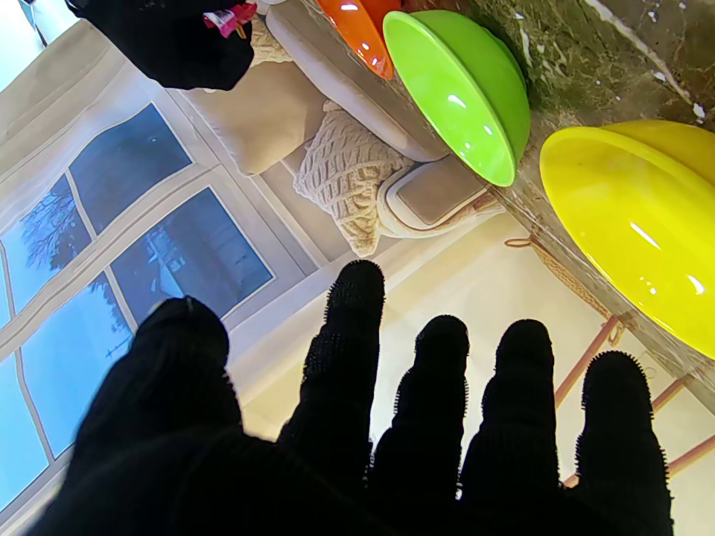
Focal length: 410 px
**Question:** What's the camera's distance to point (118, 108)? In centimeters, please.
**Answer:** 84cm

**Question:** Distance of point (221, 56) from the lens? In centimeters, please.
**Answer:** 37cm

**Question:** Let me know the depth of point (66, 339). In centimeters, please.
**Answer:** 69cm

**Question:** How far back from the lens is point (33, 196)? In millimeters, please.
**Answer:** 846mm

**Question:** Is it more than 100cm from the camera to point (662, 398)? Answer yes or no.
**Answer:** No

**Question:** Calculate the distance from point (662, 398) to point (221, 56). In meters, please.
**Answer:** 0.63m

